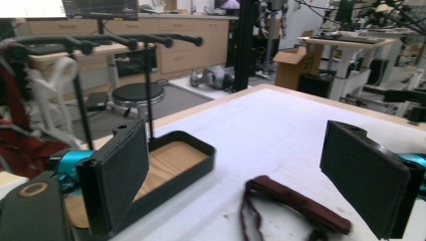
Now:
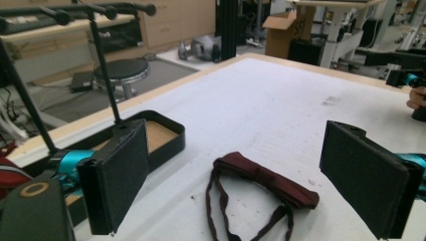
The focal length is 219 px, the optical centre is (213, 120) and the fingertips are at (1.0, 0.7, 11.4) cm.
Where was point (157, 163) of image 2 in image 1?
[188, 181]
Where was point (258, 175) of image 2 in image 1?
[290, 198]
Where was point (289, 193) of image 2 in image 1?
[323, 216]
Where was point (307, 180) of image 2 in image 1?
[336, 207]
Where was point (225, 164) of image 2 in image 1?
[258, 185]
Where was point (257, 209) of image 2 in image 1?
[290, 232]
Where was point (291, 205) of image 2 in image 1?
[326, 229]
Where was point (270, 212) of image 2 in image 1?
[304, 236]
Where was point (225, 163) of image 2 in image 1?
[258, 184]
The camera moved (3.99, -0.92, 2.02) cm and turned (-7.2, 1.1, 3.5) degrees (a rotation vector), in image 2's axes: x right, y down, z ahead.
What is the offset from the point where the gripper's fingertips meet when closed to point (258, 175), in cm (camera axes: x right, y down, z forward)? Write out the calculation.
In image 1: (290, 198)
Lens distortion: small
Corrected for the turn = (290, 198) rotated by (7.2, -1.1, -3.5) degrees = (286, 163)
Shift in x = 286 - 258 = 28 px
Pixels from centre = 286 - 213 = 73 px
Depth = (focal length × move right - pixels from centre × move ahead) / shift = (219 × 3.99 - 73 × 2.02) / 28 = (873.81 - 147.46) / 28 = 726.35 / 28 = 25.9 cm
Right of the camera = (x - centre x) × depth / focal length = (258 - 213) × 25.9 / 219 = 5.3 cm
Down from the camera = (y - centre y) × depth / focal length = (175 - 120) × 25.9 / 219 = 6.5 cm
From the fingertips = (right, down, depth) - fingertips = (5.3, 6.5, 25.9) - (1.0, 0.7, 11.4) = (4.3, 5.8, 14.5) cm
Would the fingertips close on that exact spot? no
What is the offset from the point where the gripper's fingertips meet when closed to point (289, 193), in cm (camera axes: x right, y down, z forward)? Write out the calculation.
In image 1: (323, 216)
Lens distortion: small
Corrected for the turn = (323, 216) rotated by (7.2, -1.1, -3.5) degrees = (318, 178)
Shift in x = 318 - 289 = 29 px
Pixels from centre = 318 - 213 = 105 px
Depth = (focal length × move right - pixels from centre × move ahead) / shift = (219 × 3.99 - 105 × 2.02) / 29 = (873.81 - 212.1) / 29 = 661.71 / 29 = 22.8 cm
Right of the camera = (x - centre x) × depth / focal length = (289 - 213) × 22.8 / 219 = 7.9 cm
Down from the camera = (y - centre y) × depth / focal length = (193 - 120) × 22.8 / 219 = 7.6 cm
From the fingertips = (right, down, depth) - fingertips = (7.9, 7.6, 22.8) - (1.0, 0.7, 11.4) = (6.9, 6.9, 11.4) cm
Would the fingertips close on that exact spot? no
